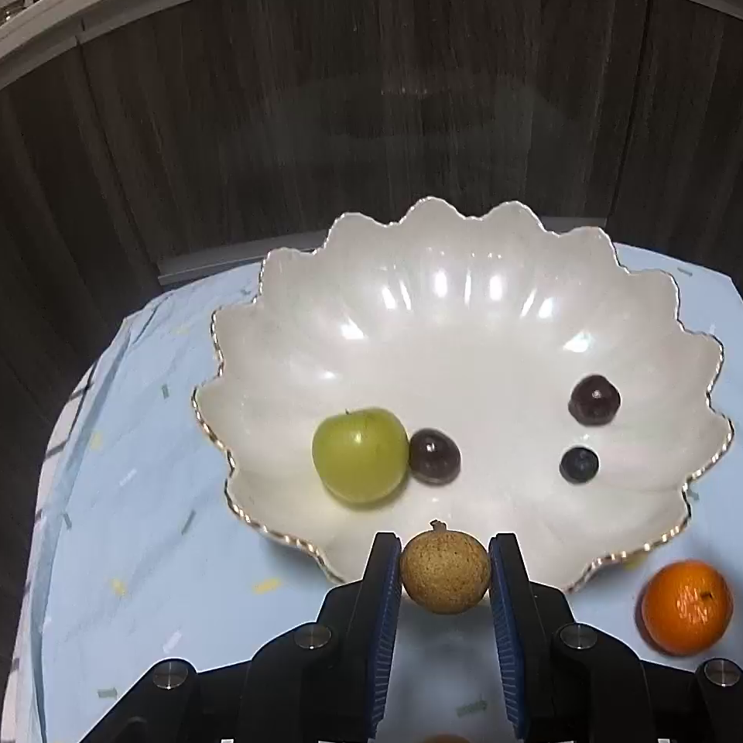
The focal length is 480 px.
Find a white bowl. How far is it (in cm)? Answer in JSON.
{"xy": [460, 325], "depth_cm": 32.7}
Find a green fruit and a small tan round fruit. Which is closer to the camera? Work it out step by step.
Green fruit: at (357, 447), depth ≈ 21.8 cm
Small tan round fruit: at (443, 566), depth ≈ 10.5 cm
Compare the depths: 10.5 < 21.8
Closer: small tan round fruit
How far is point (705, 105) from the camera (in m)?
0.400
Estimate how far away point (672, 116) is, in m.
0.417
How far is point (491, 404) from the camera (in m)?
0.288
